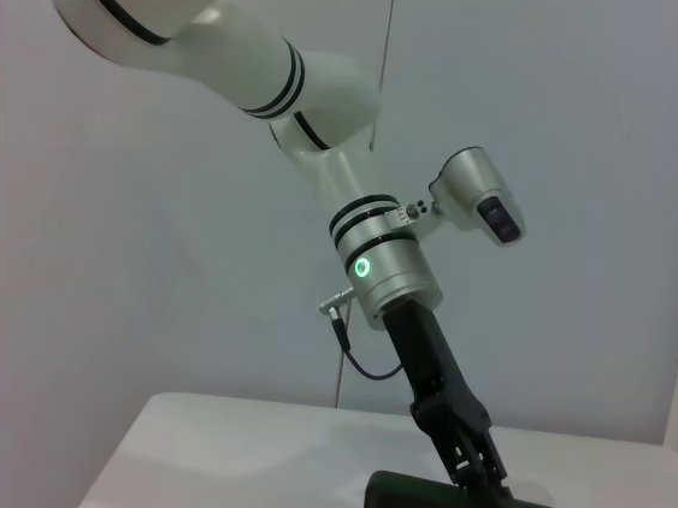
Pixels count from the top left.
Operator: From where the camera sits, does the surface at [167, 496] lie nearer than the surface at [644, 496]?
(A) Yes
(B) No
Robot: (A) Yes
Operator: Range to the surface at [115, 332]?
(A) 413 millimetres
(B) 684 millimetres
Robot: (B) 684 millimetres
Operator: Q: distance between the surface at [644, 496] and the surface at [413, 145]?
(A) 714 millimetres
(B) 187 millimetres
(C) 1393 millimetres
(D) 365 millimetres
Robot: (D) 365 millimetres
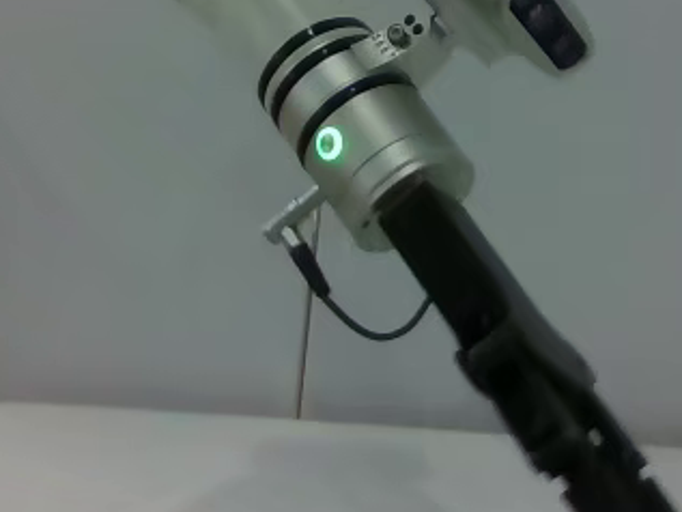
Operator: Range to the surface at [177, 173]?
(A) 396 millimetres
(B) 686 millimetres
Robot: (B) 686 millimetres
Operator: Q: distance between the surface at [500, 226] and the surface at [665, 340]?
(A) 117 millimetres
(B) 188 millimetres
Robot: (A) 117 millimetres
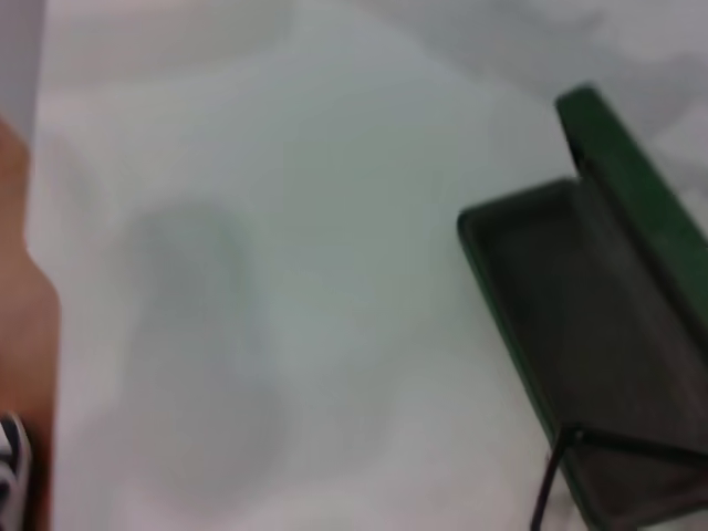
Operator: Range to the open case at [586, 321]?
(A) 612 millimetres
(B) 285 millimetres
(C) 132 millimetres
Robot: (B) 285 millimetres
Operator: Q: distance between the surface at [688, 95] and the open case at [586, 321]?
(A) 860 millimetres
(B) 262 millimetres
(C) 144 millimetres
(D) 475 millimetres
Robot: (C) 144 millimetres
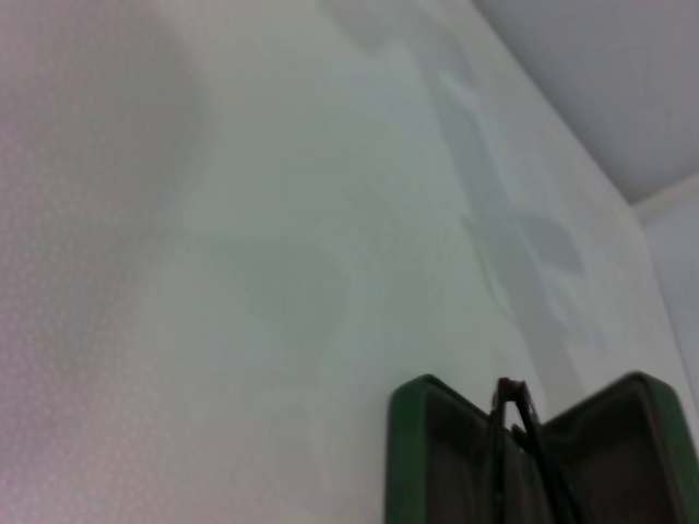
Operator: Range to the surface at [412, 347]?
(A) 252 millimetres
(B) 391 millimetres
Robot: (A) 252 millimetres
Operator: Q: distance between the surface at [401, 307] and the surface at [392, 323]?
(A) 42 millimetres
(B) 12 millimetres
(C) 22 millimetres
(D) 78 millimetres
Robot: (B) 12 millimetres
